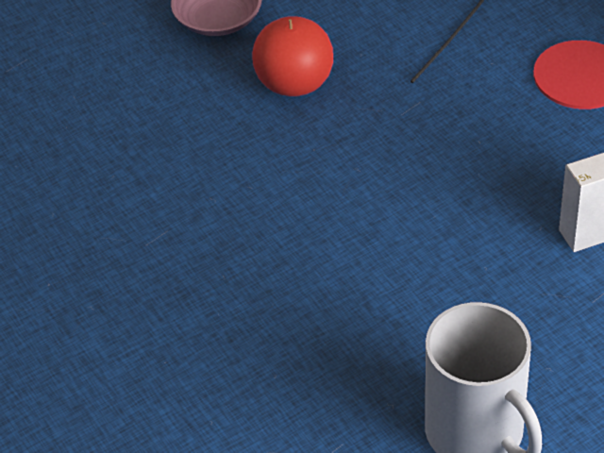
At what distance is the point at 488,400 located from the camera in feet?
4.002

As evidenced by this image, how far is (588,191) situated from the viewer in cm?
137.2

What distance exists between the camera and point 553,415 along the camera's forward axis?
4.319 feet

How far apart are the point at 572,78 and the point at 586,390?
36.2 centimetres

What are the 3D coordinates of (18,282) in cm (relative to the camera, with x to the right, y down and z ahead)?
(-24.9, 4.9, 143.7)

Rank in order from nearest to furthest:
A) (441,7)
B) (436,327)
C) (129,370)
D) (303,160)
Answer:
1. (436,327)
2. (129,370)
3. (303,160)
4. (441,7)

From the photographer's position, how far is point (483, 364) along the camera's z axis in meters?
1.310

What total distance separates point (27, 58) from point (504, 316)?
24.23 inches

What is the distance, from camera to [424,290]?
55.46 inches

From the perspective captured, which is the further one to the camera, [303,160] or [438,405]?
[303,160]

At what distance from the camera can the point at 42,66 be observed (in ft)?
5.315

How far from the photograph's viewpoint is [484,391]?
121.0cm

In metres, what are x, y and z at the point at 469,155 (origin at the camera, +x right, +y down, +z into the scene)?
(0.154, -0.066, 1.512)

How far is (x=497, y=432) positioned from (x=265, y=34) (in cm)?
47.8

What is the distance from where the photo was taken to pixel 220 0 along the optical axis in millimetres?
1666

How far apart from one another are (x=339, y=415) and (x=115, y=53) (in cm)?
49.2

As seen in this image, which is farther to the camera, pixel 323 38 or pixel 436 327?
pixel 323 38
